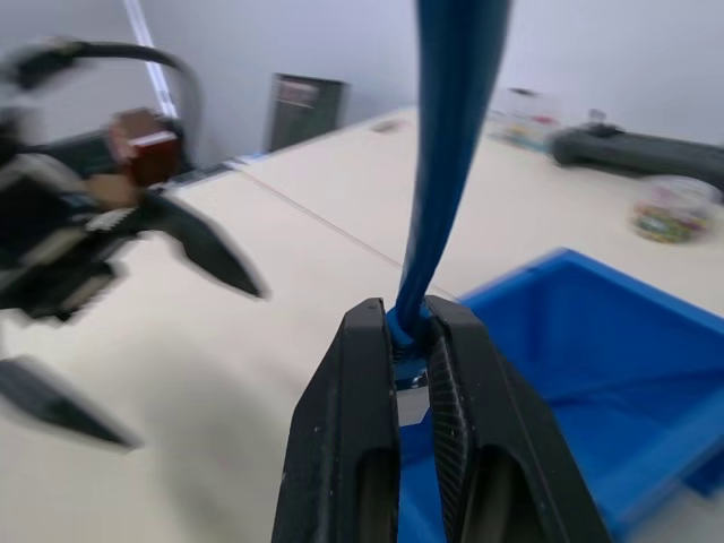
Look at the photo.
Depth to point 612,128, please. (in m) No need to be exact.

It's about 0.58 metres away.

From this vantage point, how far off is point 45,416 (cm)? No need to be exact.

It's 19 centimetres away.

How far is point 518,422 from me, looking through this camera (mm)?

It's roughly 62 millimetres from the lens.

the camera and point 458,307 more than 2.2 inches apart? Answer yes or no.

Yes

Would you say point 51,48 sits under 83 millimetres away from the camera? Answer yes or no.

No

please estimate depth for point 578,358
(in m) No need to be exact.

0.27 metres.

